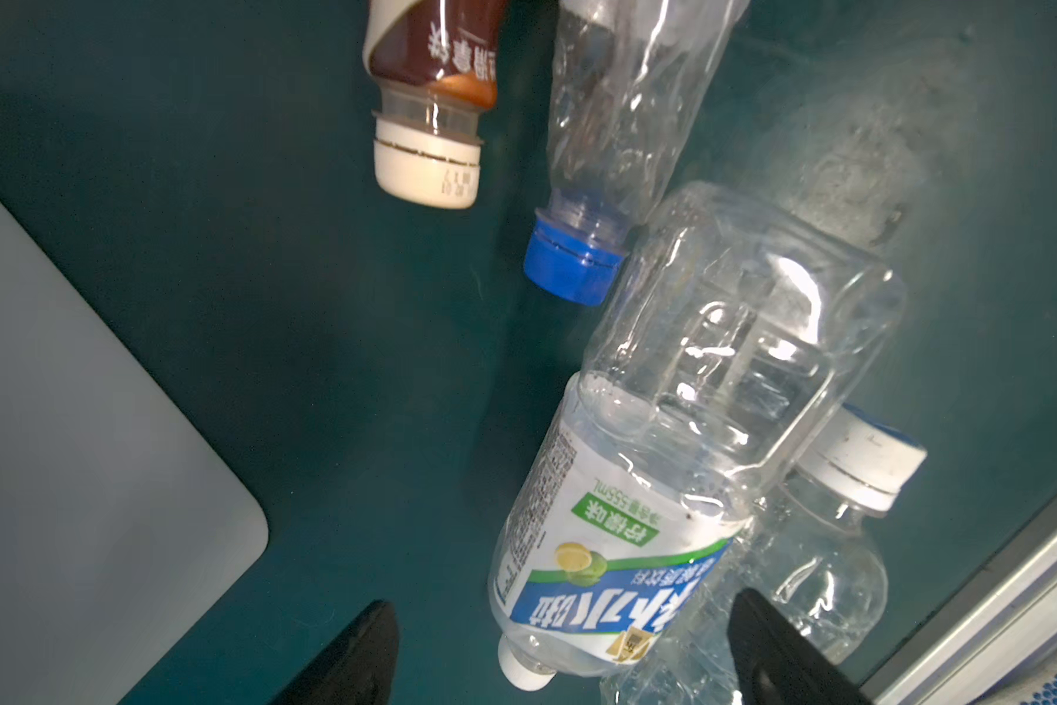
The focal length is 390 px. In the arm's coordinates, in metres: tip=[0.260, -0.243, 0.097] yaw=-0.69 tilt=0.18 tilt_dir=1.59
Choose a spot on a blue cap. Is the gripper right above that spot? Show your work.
Blue cap: at (569, 268)
Spot straight below the gripper: (562, 534)
Error right in the image ≈ -0.001 m
Error up in the image ≈ 0.070 m
Image right, in the arm's axes = (cos(yaw), sin(yaw)) = (cos(-0.69), sin(-0.69)) = (0.771, -0.637)
Image up, in the arm's axes = (-sin(yaw), cos(yaw)) = (0.637, 0.771)
Move = error right × image right + error up × image up = -0.001 × (0.771, -0.637) + 0.070 × (0.637, 0.771) = (0.044, 0.055) m
New position = tip + move = (0.260, -0.243) + (0.044, 0.055) = (0.304, -0.188) m
Length of the move = √(0.044² + 0.055²) = 0.070 m
Lined up (within 0.02 m)? 0.070 ≥ 0.02, so no
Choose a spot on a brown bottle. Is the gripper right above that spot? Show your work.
Brown bottle: at (432, 40)
Spot straight below the gripper: (562, 534)
Error right in the image ≈ -0.036 m
Error up in the image ≈ 0.123 m
Image right, in the arm's axes = (cos(yaw), sin(yaw)) = (cos(-0.69), sin(-0.69)) = (0.771, -0.637)
Image up, in the arm's axes = (-sin(yaw), cos(yaw)) = (0.637, 0.771)
Move = error right × image right + error up × image up = -0.036 × (0.771, -0.637) + 0.123 × (0.637, 0.771) = (0.051, 0.118) m
New position = tip + move = (0.260, -0.243) + (0.051, 0.118) = (0.311, -0.125) m
Length of the move = √(0.051² + 0.118²) = 0.129 m
Lined up (within 0.02 m)? 0.129 ≥ 0.02, so no
